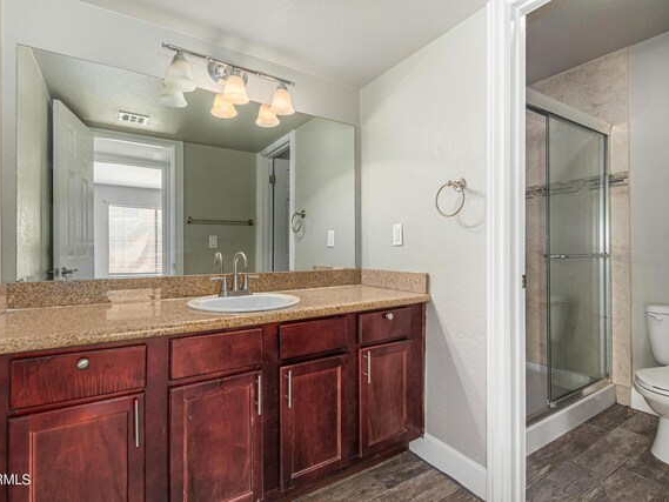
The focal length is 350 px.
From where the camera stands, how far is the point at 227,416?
1248 mm

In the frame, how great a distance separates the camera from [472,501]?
1.55 metres

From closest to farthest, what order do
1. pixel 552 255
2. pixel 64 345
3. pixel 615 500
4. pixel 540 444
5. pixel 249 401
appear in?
pixel 64 345, pixel 249 401, pixel 615 500, pixel 540 444, pixel 552 255

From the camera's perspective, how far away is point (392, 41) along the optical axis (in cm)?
179

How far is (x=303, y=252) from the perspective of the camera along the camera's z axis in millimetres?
2103

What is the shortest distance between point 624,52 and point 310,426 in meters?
3.00

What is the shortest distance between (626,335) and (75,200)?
10.8 feet

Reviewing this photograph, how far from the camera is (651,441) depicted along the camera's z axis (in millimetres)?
1979

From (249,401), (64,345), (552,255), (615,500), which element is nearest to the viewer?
(64,345)

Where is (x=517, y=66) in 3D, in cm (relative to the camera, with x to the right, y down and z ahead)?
(76, -77, 150)

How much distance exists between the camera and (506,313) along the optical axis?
148 cm

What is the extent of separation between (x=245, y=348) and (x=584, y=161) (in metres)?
2.54

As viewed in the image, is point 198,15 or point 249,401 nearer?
point 249,401

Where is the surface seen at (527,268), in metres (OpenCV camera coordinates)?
(1.42, 0.13, 2.66)

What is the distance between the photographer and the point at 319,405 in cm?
147

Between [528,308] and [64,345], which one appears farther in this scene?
[528,308]

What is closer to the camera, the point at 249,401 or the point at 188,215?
the point at 249,401

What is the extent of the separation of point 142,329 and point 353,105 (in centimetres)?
183

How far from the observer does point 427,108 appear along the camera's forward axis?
184 centimetres

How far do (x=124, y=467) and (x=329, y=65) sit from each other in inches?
80.9

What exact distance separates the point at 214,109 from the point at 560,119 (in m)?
2.14

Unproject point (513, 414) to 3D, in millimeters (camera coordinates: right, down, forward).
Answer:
(741, 679, 1492)

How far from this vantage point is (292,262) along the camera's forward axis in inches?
81.3
